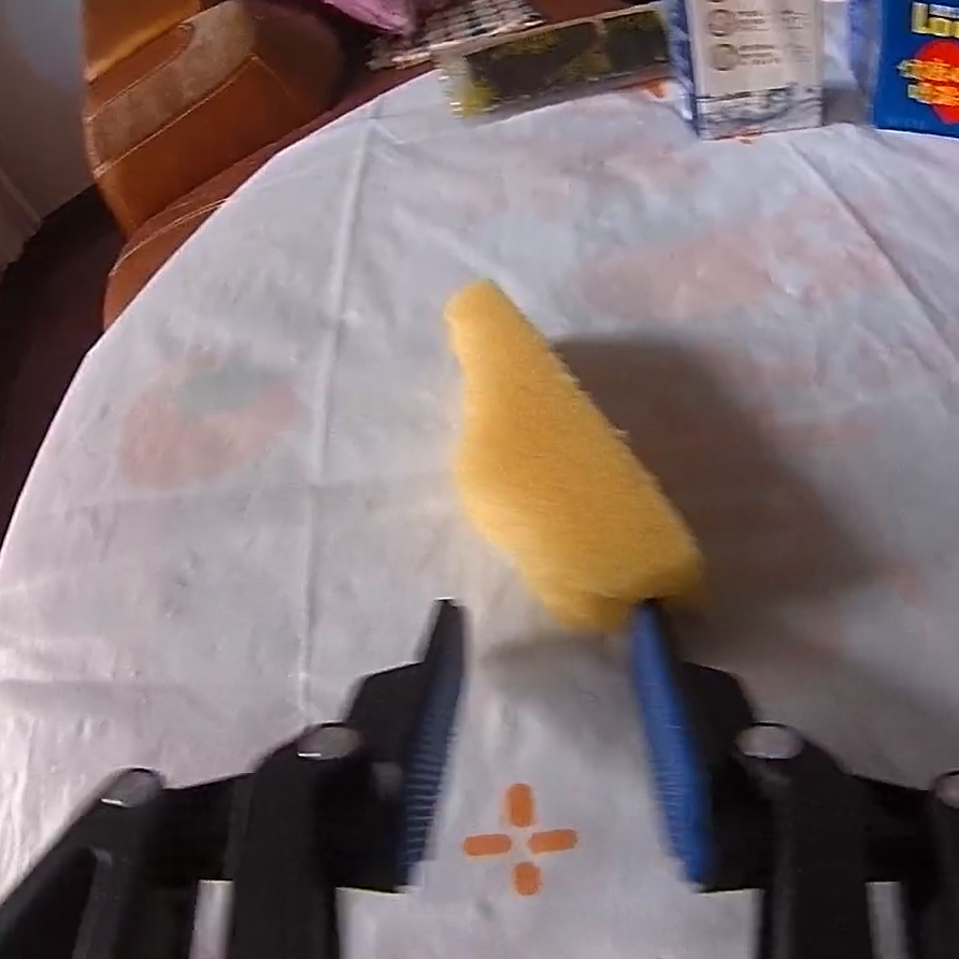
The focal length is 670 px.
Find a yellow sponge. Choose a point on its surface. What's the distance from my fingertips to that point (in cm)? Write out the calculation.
Where the fingertips would meet: pixel (544, 629), depth: about 13.1 cm
Yellow sponge: pixel (547, 480), depth: about 12.1 cm
Forward = object depth - fingertip depth = 12.1 - 13.1 = -1.0 cm
Right of the fingertips: about 0.1 cm
Down from the fingertips: about -3.0 cm
Total distance = sqrt(forward^2 + right^2 + down^2) = sqrt((-1.0)^2 + 0.1^2 + (-3.0)^2) = 3.2 cm
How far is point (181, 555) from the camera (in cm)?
15.2
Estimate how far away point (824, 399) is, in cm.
15.0
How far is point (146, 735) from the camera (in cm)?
12.1
